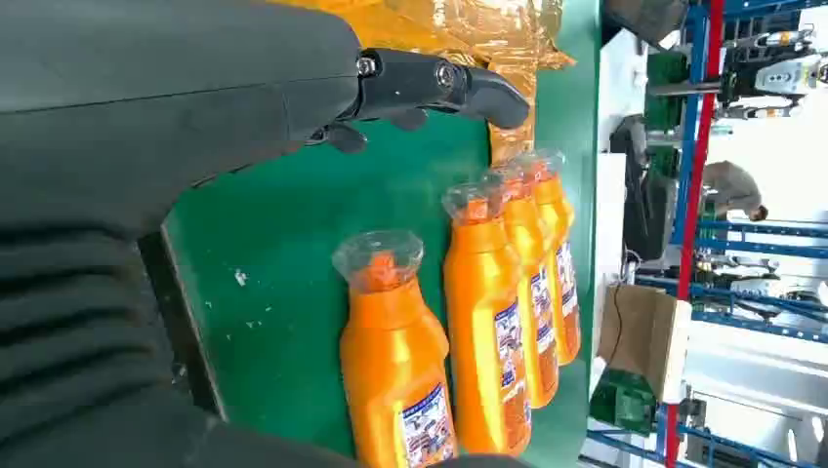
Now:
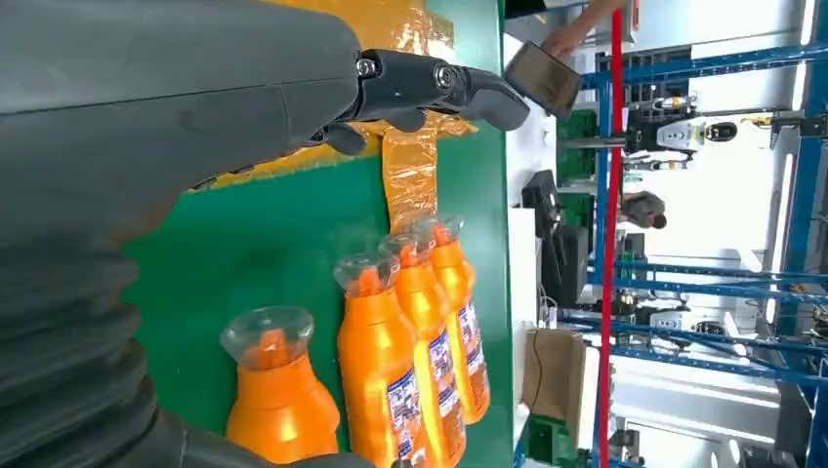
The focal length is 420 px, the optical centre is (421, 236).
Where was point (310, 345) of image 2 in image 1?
[419, 272]
